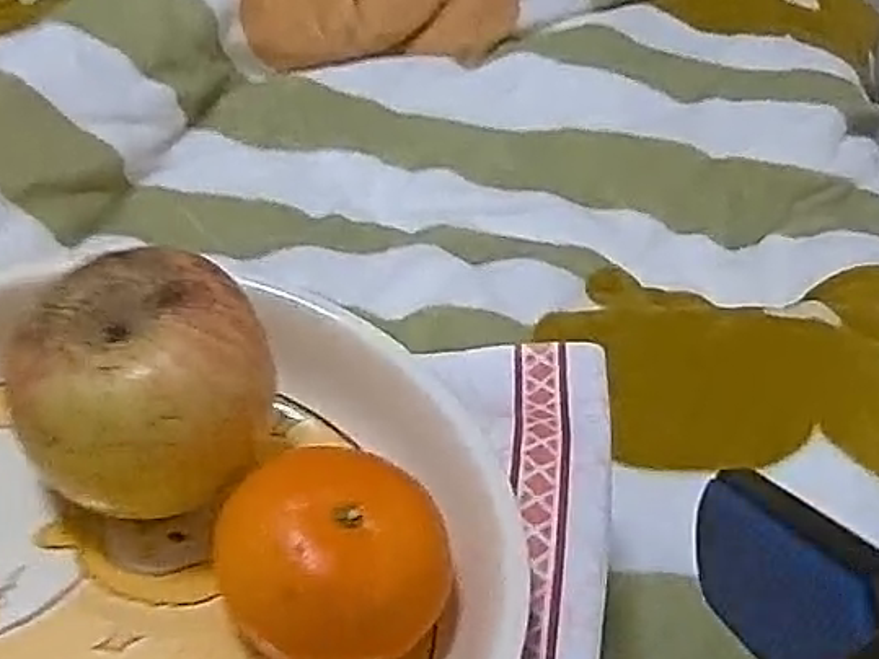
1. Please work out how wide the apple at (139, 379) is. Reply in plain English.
Approximately 6.8 centimeters.
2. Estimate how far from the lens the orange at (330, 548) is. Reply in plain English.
Roughly 27.3 centimeters.
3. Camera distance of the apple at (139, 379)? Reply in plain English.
28.6 centimeters or so.
